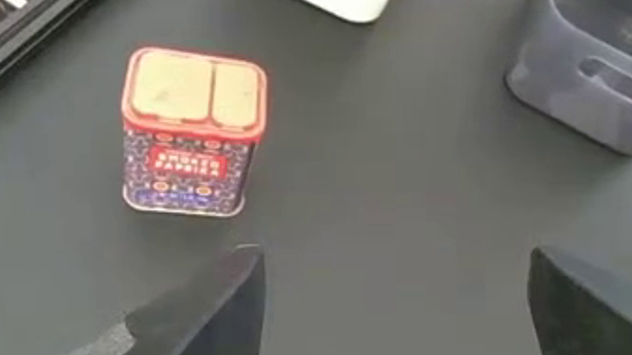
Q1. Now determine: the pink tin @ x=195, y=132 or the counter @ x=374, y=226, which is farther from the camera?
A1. counter

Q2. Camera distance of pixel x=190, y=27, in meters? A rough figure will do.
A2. 0.43

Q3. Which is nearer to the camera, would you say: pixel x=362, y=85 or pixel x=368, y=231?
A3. pixel x=368, y=231

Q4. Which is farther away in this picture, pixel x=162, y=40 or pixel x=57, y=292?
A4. pixel x=162, y=40

